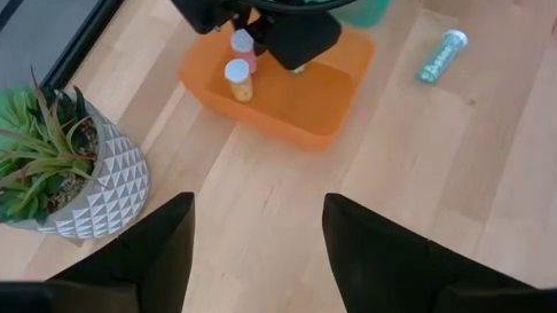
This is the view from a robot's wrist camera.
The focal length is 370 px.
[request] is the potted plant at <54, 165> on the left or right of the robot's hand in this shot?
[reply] left
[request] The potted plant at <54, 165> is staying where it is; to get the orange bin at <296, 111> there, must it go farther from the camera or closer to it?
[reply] closer
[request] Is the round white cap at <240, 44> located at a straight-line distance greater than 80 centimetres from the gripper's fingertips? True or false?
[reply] false
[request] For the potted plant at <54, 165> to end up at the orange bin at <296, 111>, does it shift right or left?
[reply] right
